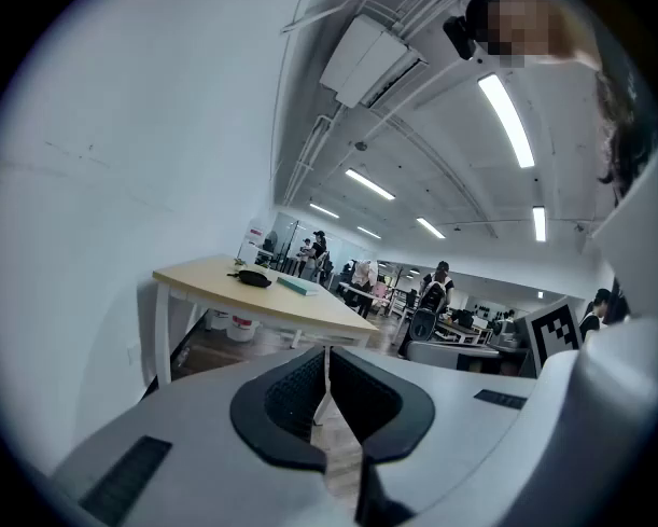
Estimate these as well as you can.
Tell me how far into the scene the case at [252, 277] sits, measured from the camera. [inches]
30.1
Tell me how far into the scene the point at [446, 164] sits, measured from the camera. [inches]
93.0
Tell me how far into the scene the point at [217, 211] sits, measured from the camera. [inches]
41.5
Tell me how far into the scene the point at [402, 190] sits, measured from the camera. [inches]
166.0
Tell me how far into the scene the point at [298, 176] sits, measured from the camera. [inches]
156.4
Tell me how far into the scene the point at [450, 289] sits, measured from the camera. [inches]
81.4
